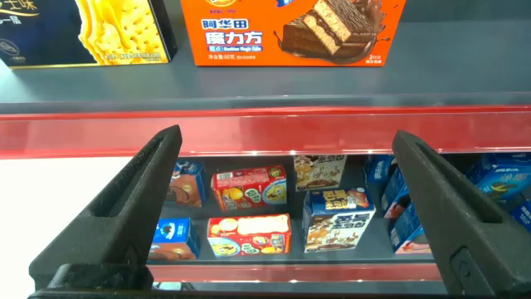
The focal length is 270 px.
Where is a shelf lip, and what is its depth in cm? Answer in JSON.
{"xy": [408, 271], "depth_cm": 49.2}
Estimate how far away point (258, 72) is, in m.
0.245
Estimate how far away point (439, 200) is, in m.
0.092
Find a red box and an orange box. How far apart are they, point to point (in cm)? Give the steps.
Red box: at (251, 235), depth: about 46.2 cm
Orange box: at (246, 32), depth: about 22.9 cm
Offset in the image plane: about 24.1 cm
Depth offset = 46.2 - 22.9 = 23.3 cm
Distance = sqrt(offset in the image plane^2 + depth offset^2) = sqrt(24.1^2 + 23.3^2) = 33.5 cm
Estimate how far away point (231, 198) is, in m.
0.543
